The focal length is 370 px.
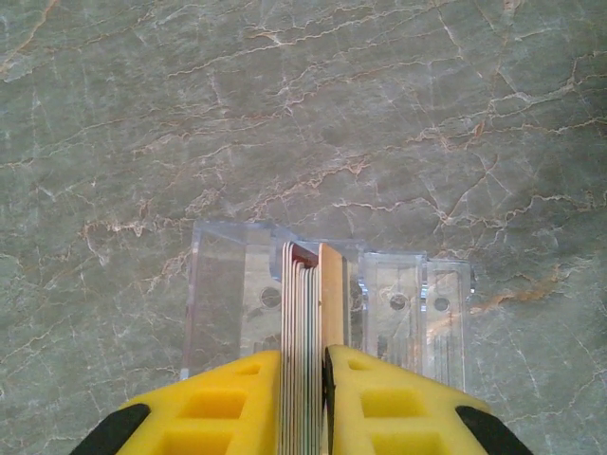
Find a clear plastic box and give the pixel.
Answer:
(408, 303)

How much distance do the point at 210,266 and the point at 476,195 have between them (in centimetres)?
14.5

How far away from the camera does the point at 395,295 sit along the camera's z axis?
0.187 meters

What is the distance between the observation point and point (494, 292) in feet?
0.600

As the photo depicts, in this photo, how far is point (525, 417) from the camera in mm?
171

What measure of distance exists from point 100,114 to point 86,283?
0.337ft

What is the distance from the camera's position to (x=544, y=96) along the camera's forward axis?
0.656 ft

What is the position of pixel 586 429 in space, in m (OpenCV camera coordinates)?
(0.130, 0.091, 0.168)

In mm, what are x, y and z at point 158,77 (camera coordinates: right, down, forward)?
(-86, -93, 227)

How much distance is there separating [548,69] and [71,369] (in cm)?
30.5

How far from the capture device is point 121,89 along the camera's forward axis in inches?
8.97

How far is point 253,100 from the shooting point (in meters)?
0.217

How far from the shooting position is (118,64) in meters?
0.232

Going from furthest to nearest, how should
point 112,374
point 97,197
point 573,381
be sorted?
point 97,197 > point 112,374 > point 573,381

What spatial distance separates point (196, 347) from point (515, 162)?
19.2cm

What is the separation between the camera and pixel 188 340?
0.194 m

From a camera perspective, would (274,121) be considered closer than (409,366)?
No
